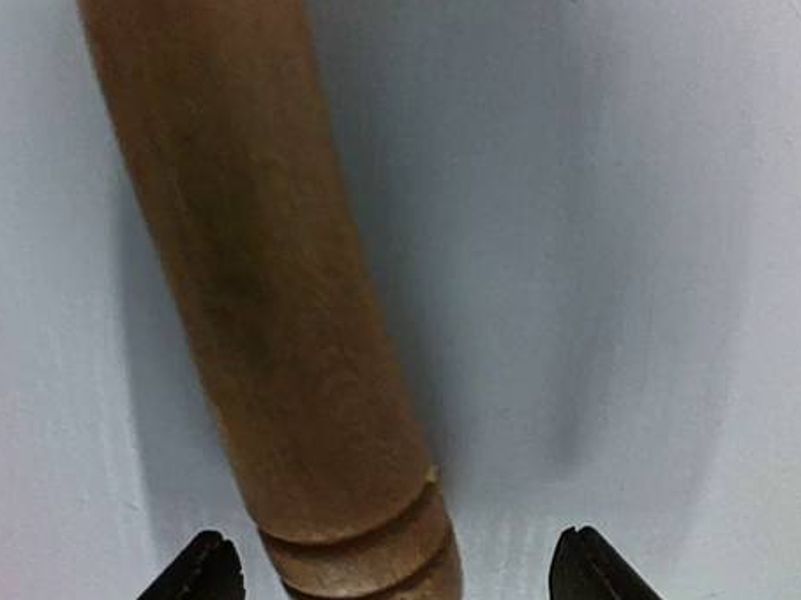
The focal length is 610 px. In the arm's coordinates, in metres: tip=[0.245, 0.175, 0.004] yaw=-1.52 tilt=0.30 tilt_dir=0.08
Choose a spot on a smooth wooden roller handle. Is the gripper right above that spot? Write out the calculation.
Smooth wooden roller handle: at (258, 269)
Spot straight below the gripper: (415, 556)
Gap right in the picture ≈ -0.019 m
Gap up in the picture ≈ 0.051 m
Picture right, in the arm's axes = (cos(yaw), sin(yaw)) = (cos(-1.52), sin(-1.52)) = (0.051, -0.999)
Picture up, in the arm's axes = (-sin(yaw), cos(yaw)) = (0.999, 0.051)
Move = gap right × picture right + gap up × picture up = -0.019 × (0.051, -0.999) + 0.051 × (0.999, 0.051) = (0.050, 0.022) m
New position = tip + move = (0.245, 0.175) + (0.050, 0.022) = (0.295, 0.197) m
Length of the move = √(0.050² + 0.022²) = 0.055 m
Lined up (within 0.02 m)? 0.055 ≥ 0.02, so no
